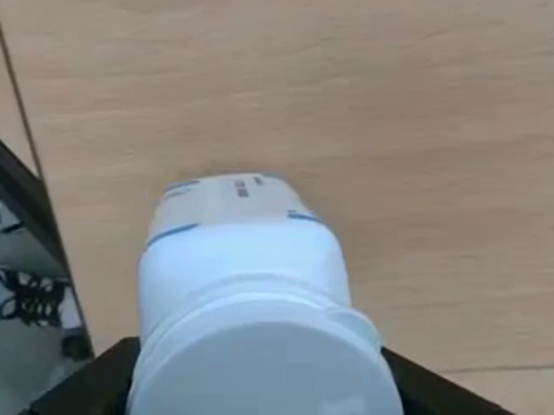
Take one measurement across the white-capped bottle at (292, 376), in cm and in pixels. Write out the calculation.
True span ≈ 3.7 cm
Opposite edges: (134, 369), (394, 381)
Apparent span = √((394 - 134)² + (381 - 369)²) = 260 px
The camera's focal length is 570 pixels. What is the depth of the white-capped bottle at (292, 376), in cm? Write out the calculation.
Depth = focal length × true span / apparent span = 570 × 3.7 / 260 = 8.1 cm
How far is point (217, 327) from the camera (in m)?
0.076
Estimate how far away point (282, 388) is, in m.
0.078
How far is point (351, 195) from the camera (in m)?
0.146
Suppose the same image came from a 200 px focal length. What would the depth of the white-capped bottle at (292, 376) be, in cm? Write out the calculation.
Depth = focal length × true span / apparent span = 200 × 3.7 / 260 = 2.8 cm
